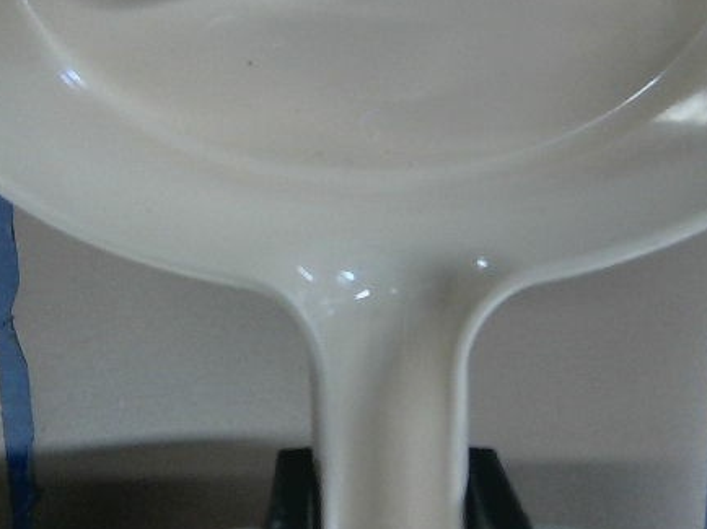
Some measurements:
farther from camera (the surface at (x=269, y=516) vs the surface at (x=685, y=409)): the surface at (x=685, y=409)
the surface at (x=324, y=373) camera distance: 14.6 centimetres
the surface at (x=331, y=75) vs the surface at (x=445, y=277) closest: the surface at (x=445, y=277)
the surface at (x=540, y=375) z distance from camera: 25.4 centimetres
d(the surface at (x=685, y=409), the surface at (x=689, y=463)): 2.0 centimetres
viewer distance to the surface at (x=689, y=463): 26.2 centimetres
